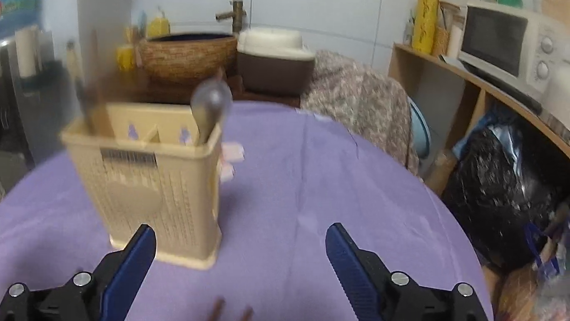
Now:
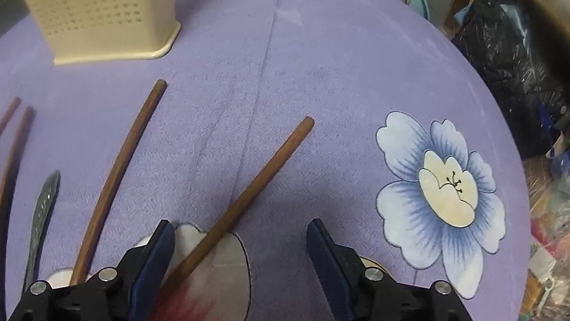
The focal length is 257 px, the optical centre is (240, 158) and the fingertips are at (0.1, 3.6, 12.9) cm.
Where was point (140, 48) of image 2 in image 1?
[193, 259]
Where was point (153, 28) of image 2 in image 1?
[204, 245]
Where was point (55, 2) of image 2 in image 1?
[119, 211]
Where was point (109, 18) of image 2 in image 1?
[169, 236]
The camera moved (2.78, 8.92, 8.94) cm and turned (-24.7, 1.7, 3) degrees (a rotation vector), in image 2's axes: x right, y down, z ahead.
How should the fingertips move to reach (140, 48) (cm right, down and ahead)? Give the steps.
In image 1: (193, 259)
Lens distortion: too large to triangulate
Estimated depth ≈ 19.2 cm
Right of the camera ≈ -8.5 cm
Down from the camera ≈ -9.3 cm
From the fingertips = (right, down, depth) − fingertips = (-8.5, -9.3, 19.2) − (0.1, 3.6, 12.9) = (-8.6, -12.9, 6.3) cm
Between the fingers? no
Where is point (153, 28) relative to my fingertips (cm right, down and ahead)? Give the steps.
In image 1: (204, 245)
Lens distortion: too large to triangulate
Estimated depth ≈ 17.9 cm
Right of the camera ≈ -7.0 cm
Down from the camera ≈ -10.4 cm
From the fingertips = (right, down, depth) − fingertips = (-7.0, -10.4, 17.9) − (0.1, 3.6, 12.9) = (-7.1, -14.0, 5.0) cm
Between the fingers? no
